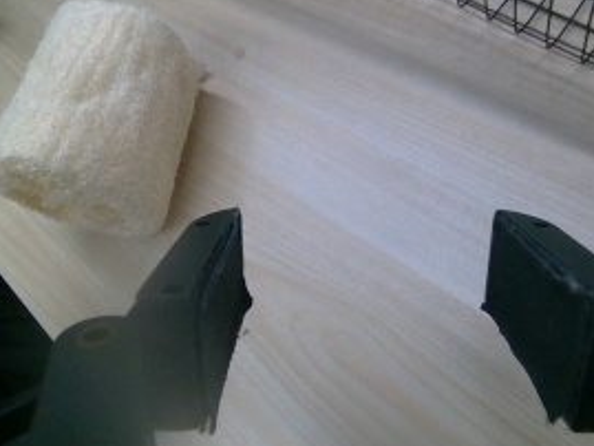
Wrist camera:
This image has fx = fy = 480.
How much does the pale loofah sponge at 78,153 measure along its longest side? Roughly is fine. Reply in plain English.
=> Estimated 9 cm.
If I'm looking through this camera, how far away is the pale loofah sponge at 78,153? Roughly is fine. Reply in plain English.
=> I'd say 16 cm.
